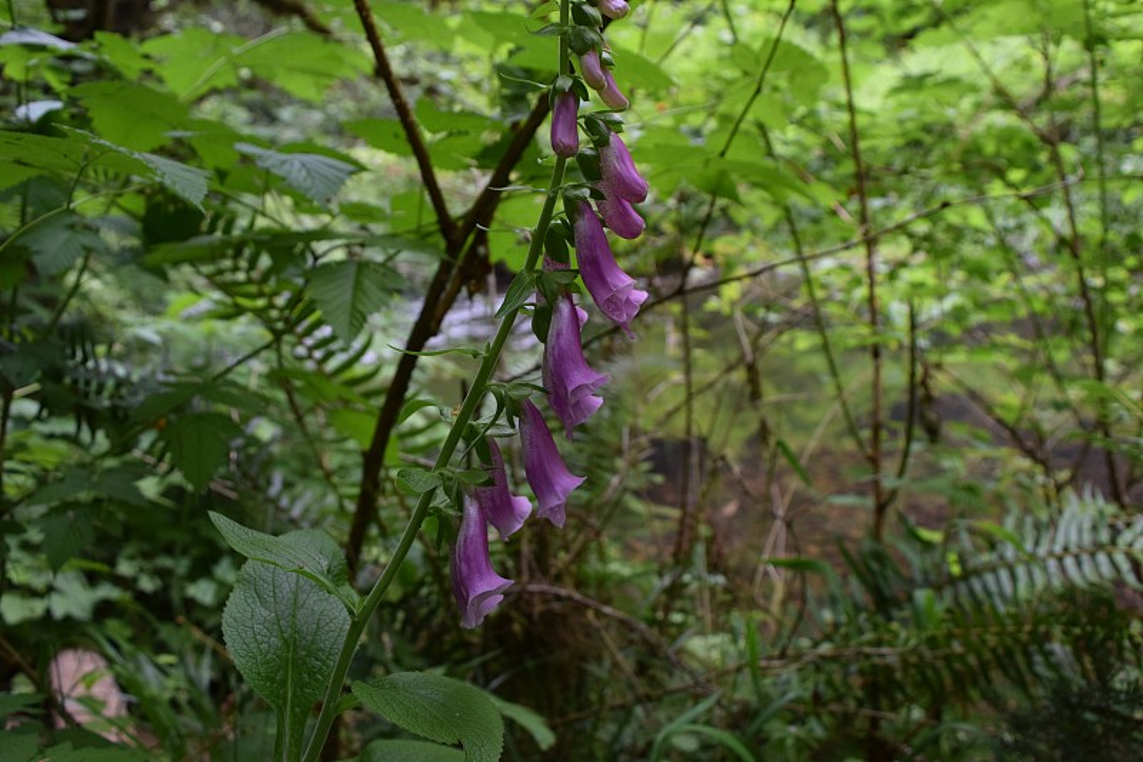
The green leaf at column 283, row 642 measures 44mm across.
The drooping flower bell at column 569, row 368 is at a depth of 374mm.
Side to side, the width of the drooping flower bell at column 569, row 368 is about 22mm.
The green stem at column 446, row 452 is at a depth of 368mm.
